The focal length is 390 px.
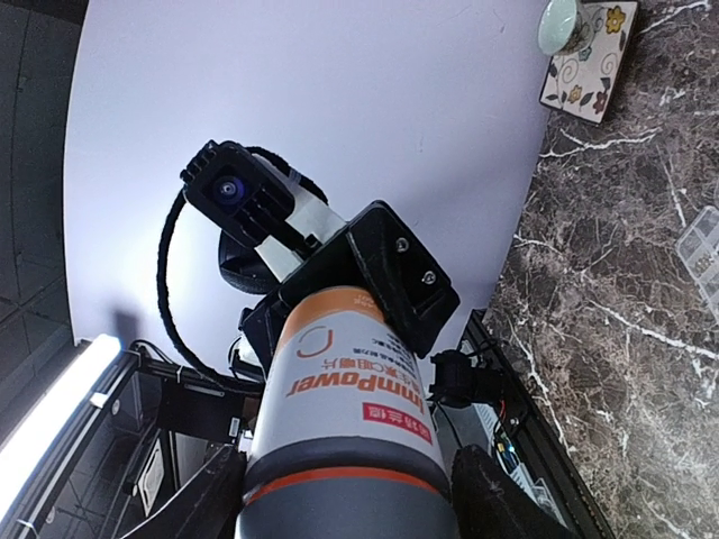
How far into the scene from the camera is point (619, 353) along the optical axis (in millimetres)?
376

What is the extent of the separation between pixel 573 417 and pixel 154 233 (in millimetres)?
791

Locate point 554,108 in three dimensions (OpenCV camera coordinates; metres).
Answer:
(0.358, -0.282, 0.565)

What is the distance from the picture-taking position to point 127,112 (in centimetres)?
61.3

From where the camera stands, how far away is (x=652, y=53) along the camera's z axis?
34.4cm

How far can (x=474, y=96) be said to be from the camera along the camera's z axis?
0.65 metres

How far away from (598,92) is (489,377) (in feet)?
1.62

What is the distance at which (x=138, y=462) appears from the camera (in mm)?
4014

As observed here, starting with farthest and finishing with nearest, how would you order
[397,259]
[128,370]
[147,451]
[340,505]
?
[147,451] → [128,370] → [397,259] → [340,505]

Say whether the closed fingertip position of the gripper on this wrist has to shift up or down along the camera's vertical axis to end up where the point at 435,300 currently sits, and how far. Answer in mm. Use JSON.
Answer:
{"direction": "up", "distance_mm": 38}

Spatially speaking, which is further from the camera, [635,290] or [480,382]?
[480,382]

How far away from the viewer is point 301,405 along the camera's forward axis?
0.09 metres

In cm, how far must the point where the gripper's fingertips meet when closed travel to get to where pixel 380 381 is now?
2.5

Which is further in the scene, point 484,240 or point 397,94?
point 484,240

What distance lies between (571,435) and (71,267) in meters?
1.00

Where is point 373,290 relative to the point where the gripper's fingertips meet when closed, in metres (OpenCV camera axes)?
(0.009, -0.044, 0.051)

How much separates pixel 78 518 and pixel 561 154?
549.1cm

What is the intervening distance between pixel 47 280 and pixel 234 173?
3619 millimetres

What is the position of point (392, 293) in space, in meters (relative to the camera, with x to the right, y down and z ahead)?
(0.016, 0.008, 0.139)

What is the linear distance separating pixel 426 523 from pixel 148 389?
5.28 m

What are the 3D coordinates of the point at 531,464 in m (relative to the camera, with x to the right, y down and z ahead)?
(0.271, 0.288, 0.477)

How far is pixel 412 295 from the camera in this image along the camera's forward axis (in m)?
0.18

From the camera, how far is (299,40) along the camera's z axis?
596 millimetres

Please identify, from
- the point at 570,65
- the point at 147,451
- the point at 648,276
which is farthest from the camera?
the point at 147,451

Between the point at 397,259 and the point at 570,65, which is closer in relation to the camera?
the point at 397,259

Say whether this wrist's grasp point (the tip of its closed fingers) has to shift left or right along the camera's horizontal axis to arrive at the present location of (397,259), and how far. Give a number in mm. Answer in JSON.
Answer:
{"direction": "right", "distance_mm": 20}

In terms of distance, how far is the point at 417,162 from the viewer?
688 millimetres
